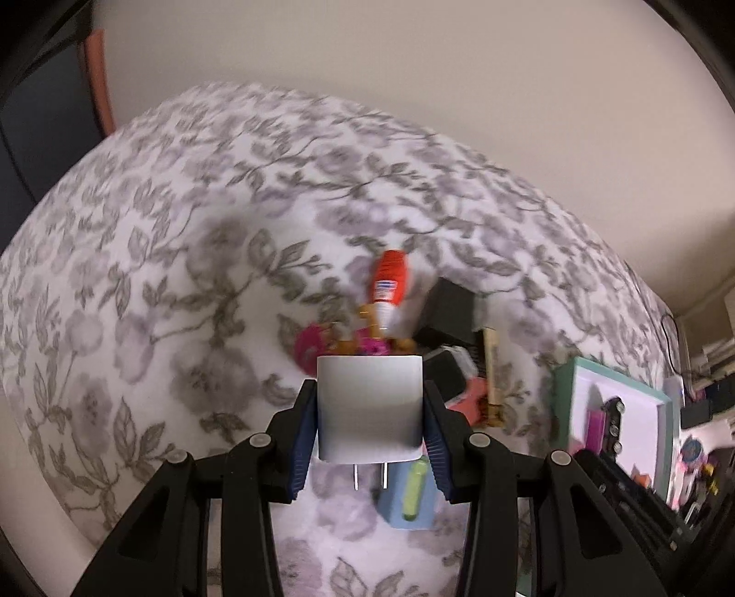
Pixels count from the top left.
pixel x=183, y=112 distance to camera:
342 millimeters
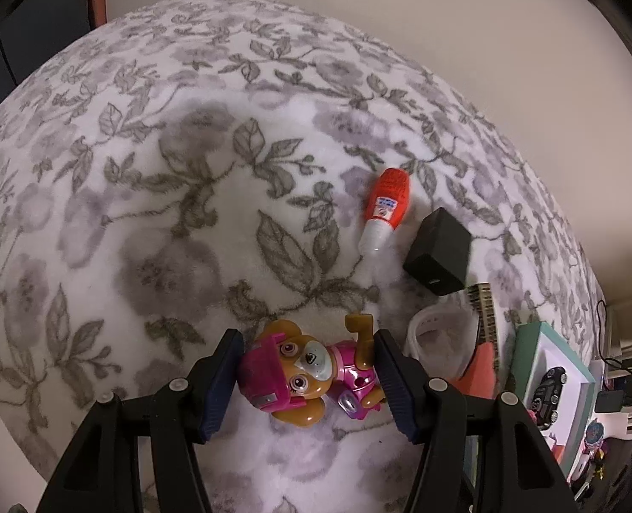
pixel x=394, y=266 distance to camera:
180 millimeters
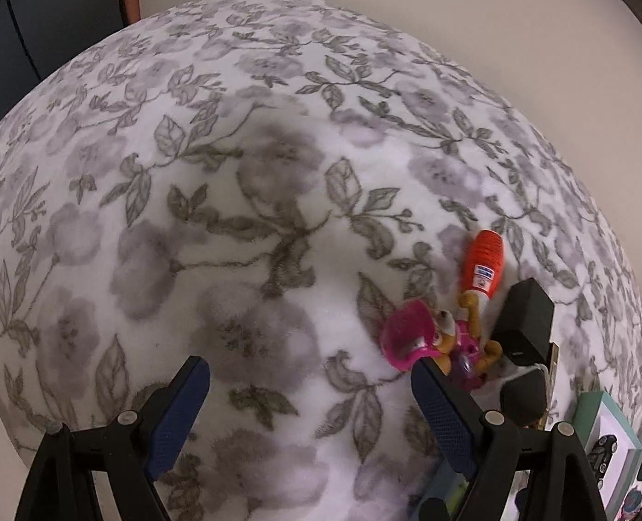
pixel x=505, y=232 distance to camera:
207 millimeters
